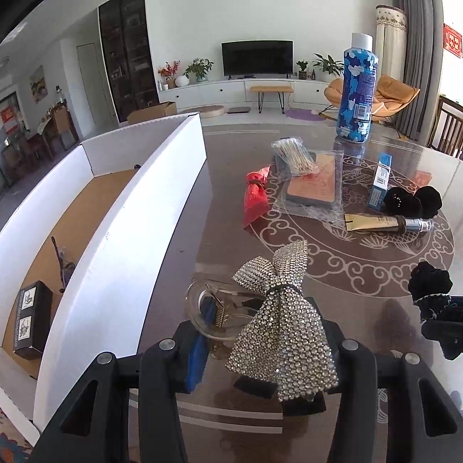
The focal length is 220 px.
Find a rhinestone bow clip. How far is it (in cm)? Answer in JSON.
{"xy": [282, 320], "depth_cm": 8.3}
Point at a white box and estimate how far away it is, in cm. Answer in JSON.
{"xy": [119, 232], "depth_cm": 16.1}
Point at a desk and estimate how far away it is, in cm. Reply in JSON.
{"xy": [368, 320], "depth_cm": 19.4}
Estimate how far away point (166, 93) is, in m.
2.284
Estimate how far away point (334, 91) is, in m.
1.584
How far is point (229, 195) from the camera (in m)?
0.332
